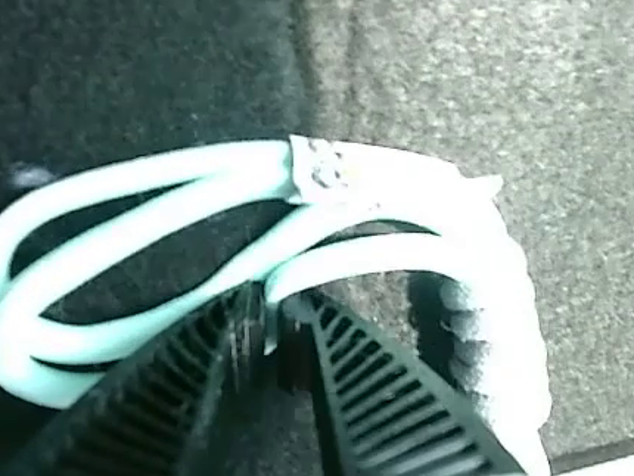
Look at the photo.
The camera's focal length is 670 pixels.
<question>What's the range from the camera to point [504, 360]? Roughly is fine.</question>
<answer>That's 16cm.</answer>
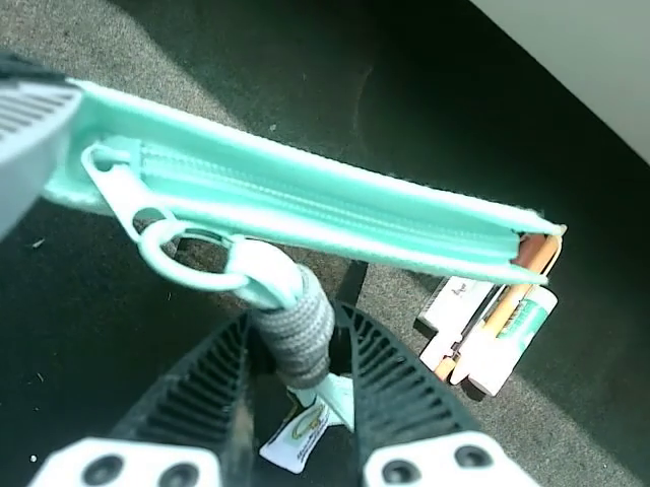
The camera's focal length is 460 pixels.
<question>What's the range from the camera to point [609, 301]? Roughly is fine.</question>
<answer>That's 36cm.</answer>
